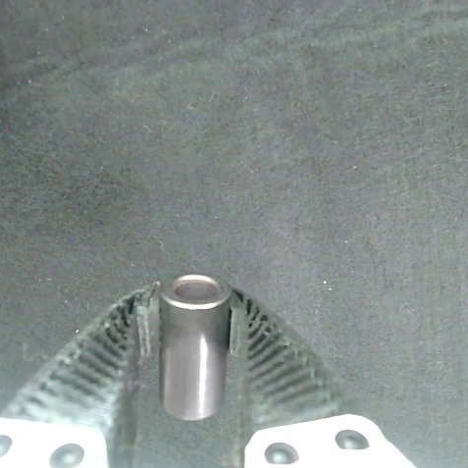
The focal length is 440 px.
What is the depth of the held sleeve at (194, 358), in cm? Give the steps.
Actual span ≈ 4.1 cm
Endpoints: (193, 420), (196, 275)
Apparent span = sqrt((196 - 193)^2 + (420 - 275)^2) = 145 px
Distance = focal length * actual span / apparent span = 440 * 4.1 / 145 = 12.4 cm
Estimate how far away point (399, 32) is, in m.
0.17
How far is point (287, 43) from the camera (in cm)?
17.5
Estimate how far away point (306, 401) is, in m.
0.09
